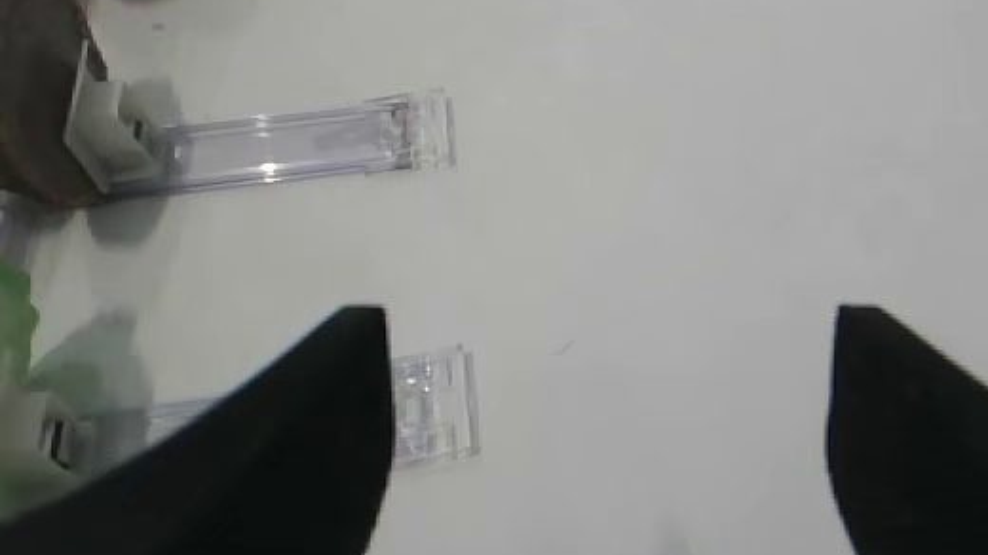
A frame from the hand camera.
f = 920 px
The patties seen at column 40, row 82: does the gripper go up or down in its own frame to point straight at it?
Move the gripper down.

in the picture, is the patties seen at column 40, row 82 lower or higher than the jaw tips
The patties seen at column 40, row 82 is higher in the picture.

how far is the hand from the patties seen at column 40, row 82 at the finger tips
Looks like 30.6 cm.

